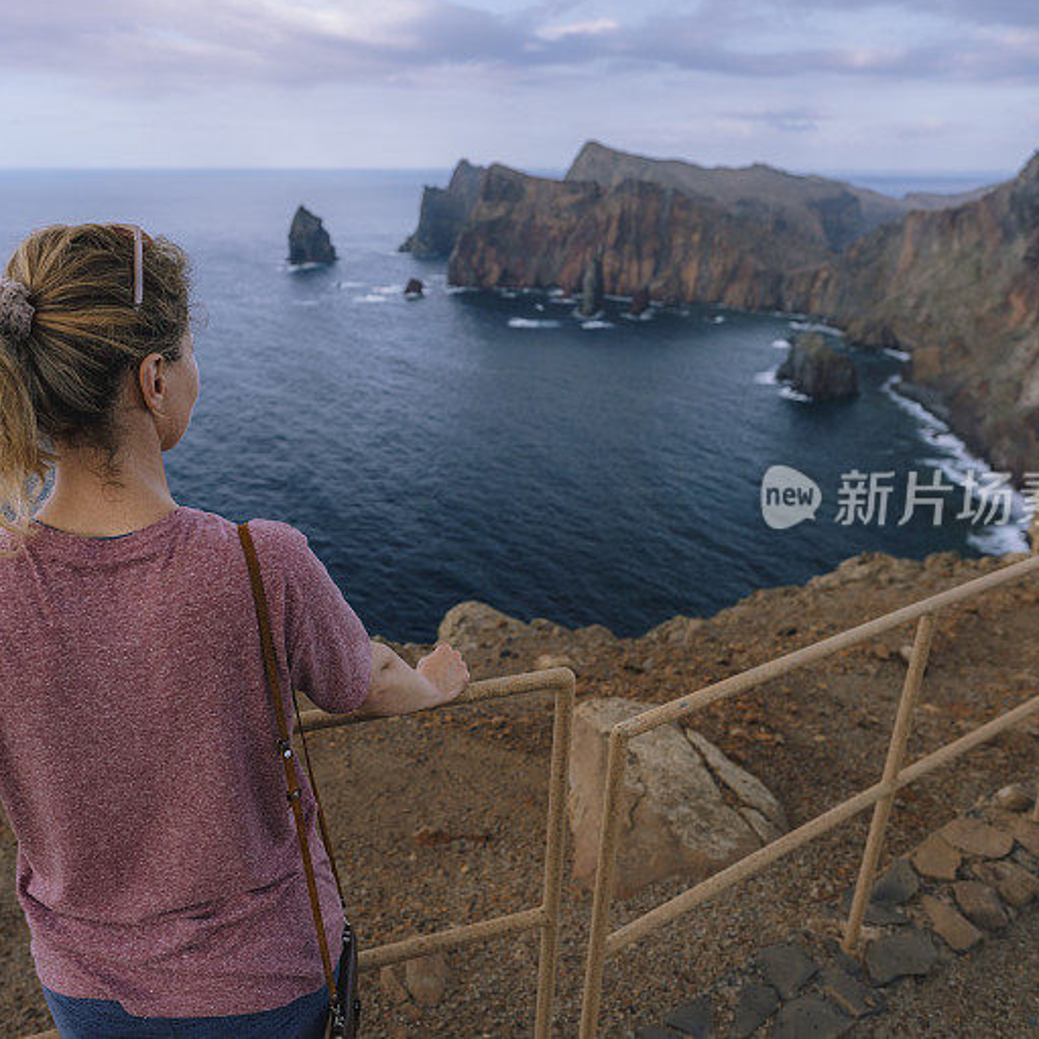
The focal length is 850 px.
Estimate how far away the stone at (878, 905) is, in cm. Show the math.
Edge pixels: (834, 905), (909, 918)
Actual size ≈ 37.2 cm
Size in the image = √((909 − 834)² + (918 − 905)²) = 76 px
Depth = focal length × actual size / size in the image = 850 × 37.2 / 76 = 416.1 cm
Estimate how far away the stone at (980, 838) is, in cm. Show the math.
Edge pixels: (945, 826), (1008, 854)
Actual size ≈ 37.3 cm
Size in the image = √((1008 − 945)² + (854 − 826)²) = 69 px
Depth = focal length × actual size / size in the image = 850 × 37.3 / 69 = 459.5 cm
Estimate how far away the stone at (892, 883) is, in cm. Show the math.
Edge pixels: (875, 883), (920, 883)
Actual size ≈ 23.2 cm
Size in the image = 920 − 875 = 45 px
Depth = focal length × actual size / size in the image = 850 × 23.2 / 45 = 438.2 cm
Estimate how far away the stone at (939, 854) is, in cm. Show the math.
Edge pixels: (919, 845), (956, 878)
Actual size ≈ 26.3 cm
Size in the image = √((956 − 919)² + (878 − 845)²) = 50 px
Depth = focal length × actual size / size in the image = 850 × 26.3 / 50 = 447.1 cm
